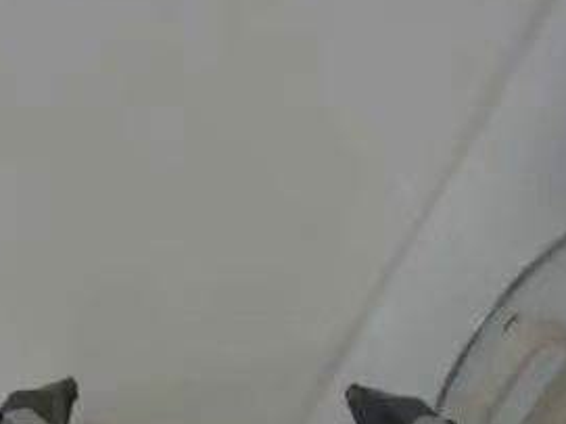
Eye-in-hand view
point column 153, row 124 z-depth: 58 centimetres
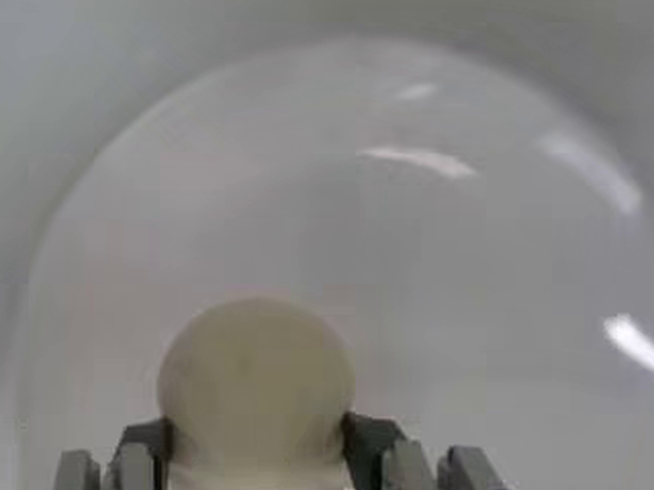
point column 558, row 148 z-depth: 32 centimetres
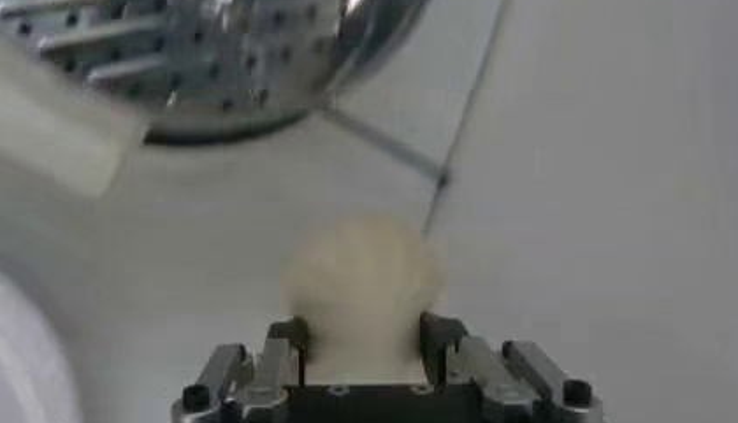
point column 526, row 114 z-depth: 64 centimetres
